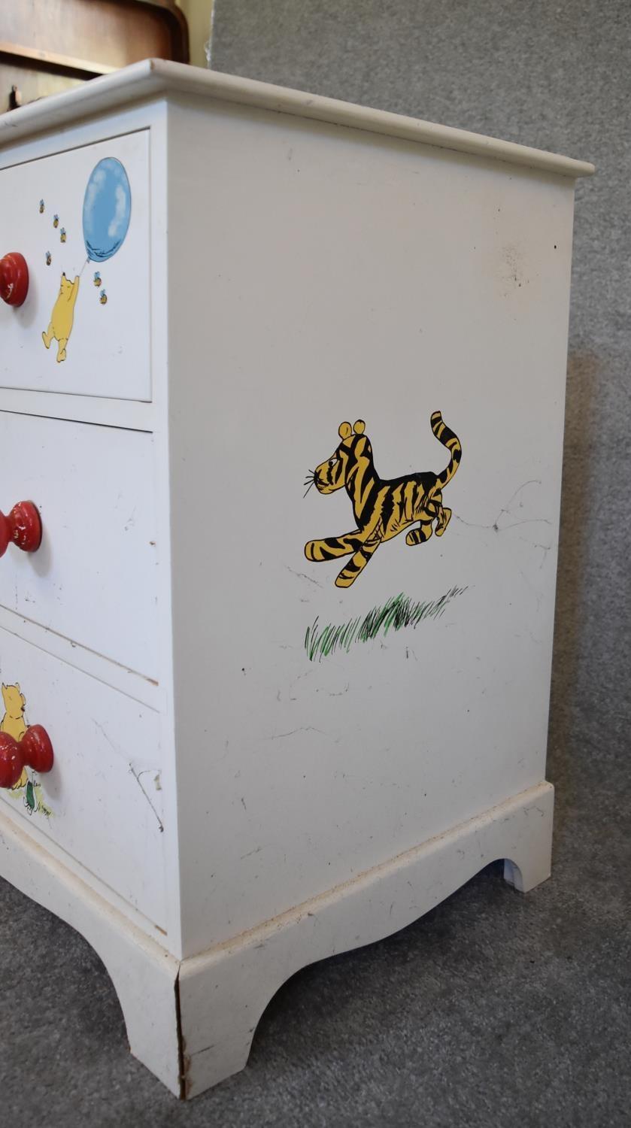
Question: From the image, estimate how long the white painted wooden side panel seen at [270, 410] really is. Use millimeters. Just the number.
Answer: 560

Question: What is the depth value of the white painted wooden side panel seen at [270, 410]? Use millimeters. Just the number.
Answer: 1027

